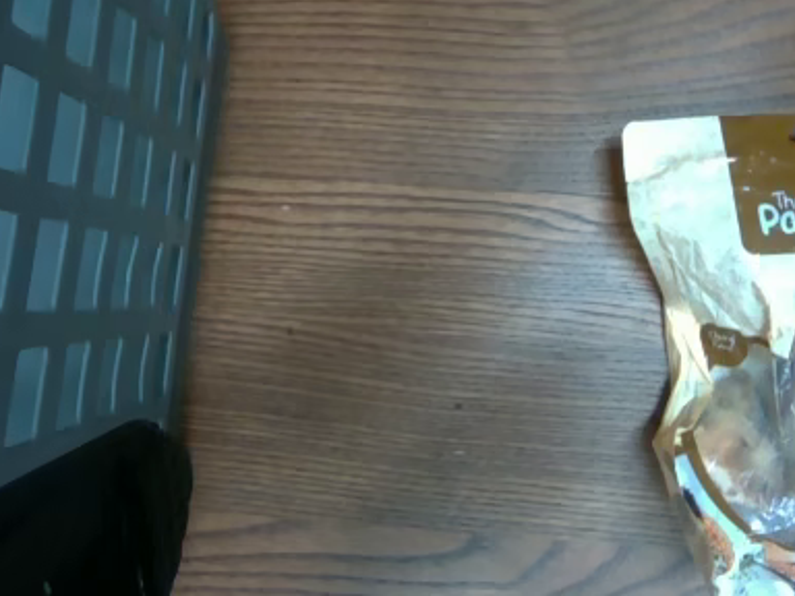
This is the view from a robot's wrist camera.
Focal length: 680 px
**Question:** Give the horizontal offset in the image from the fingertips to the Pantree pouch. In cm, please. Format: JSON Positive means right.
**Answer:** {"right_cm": 12.2}

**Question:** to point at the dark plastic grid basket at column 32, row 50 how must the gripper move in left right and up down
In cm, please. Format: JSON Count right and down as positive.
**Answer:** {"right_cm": -12.3, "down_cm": -3.6}

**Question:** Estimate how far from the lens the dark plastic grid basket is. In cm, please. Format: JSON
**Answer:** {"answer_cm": 17.7}

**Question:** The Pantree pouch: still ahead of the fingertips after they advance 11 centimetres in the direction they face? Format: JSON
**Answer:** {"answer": true}

